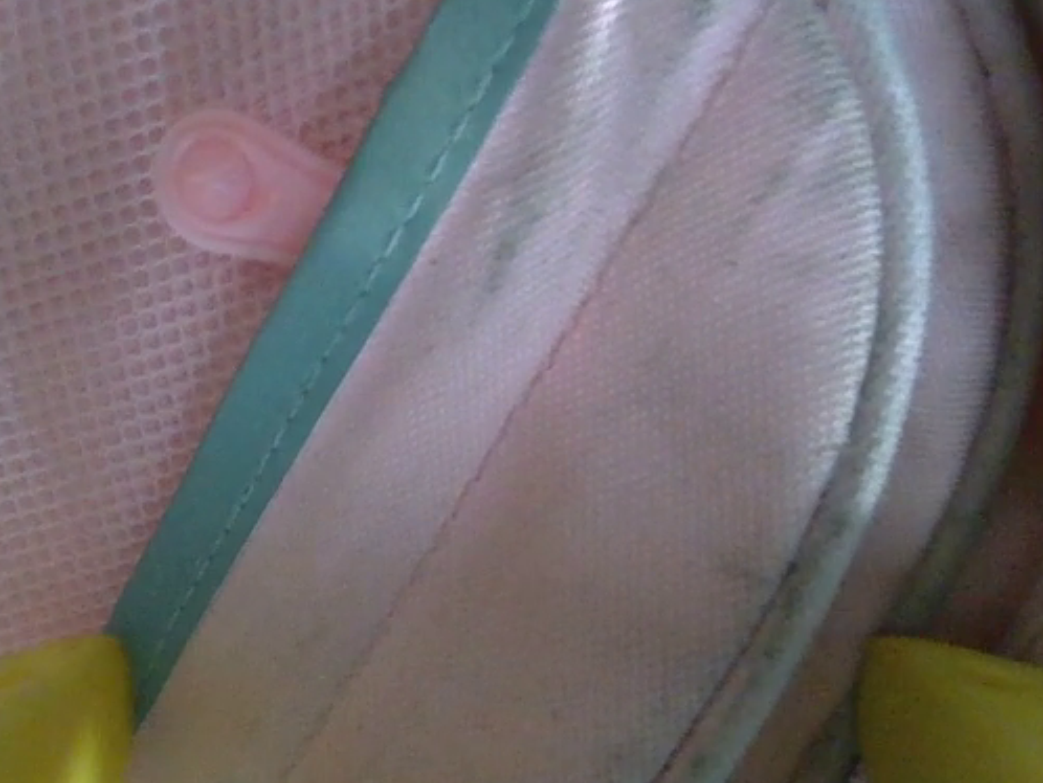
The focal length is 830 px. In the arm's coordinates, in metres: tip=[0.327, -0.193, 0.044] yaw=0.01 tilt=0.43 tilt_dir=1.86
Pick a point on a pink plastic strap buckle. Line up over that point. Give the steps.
Pink plastic strap buckle: pixel (239, 191)
Spot straight below the gripper: (492, 677)
Gap right in the picture ≈ -0.024 m
Gap up in the picture ≈ 0.053 m
Picture right, in the arm's axes = (cos(yaw), sin(yaw)) = (cos(0.01), sin(0.01)) = (1.000, 0.010)
Picture up, in the arm's axes = (-sin(yaw), cos(yaw)) = (-0.010, 1.000)
Move = gap right · picture right + gap up · picture up = -0.024 · (1.000, 0.010) + 0.053 · (-0.010, 1.000) = (-0.025, 0.053) m
Goal = tip + move = (0.327, -0.193) + (-0.025, 0.053) = (0.302, -0.140) m
Distance to move = √((-0.025)² + 0.053²) = 0.059 m
Lined up before moving (within 0.02 m)? 0.059 ≥ 0.02, so no
